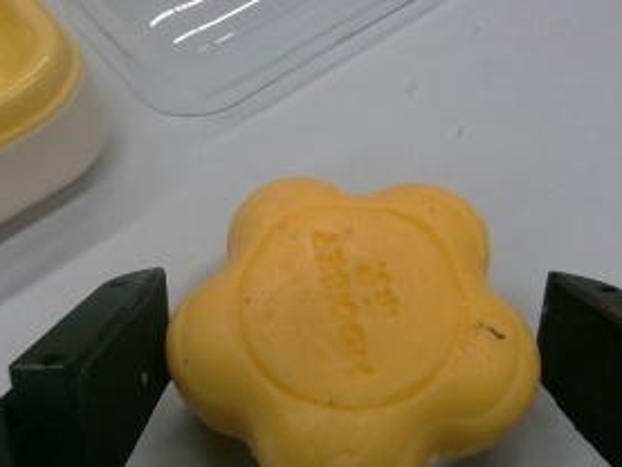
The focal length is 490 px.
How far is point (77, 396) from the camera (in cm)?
6.1
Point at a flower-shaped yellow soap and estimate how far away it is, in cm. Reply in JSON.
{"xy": [353, 360], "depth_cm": 7.6}
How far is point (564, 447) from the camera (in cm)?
10.1
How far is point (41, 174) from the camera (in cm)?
12.1
